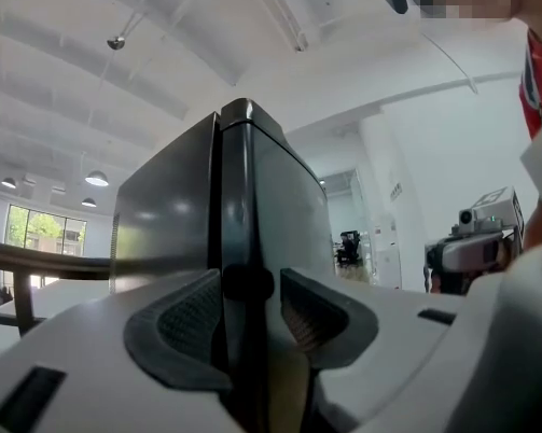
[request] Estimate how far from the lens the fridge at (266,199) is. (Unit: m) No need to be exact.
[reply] Around 0.12 m.
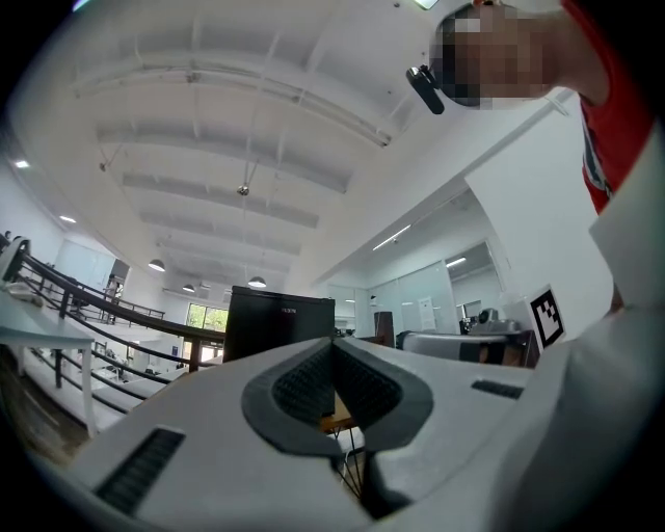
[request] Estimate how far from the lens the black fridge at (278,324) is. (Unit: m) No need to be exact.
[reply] Around 0.53 m.
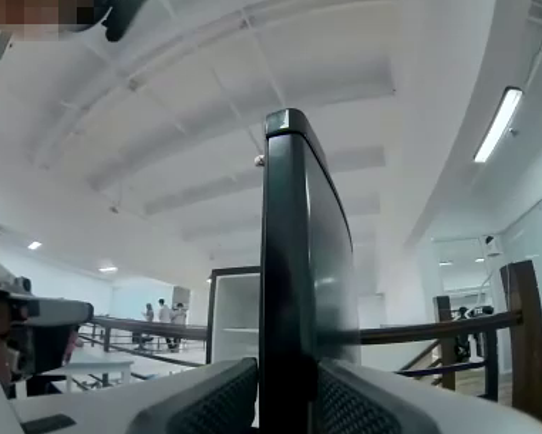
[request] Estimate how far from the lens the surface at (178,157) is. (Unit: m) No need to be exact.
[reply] Around 3.43 m.
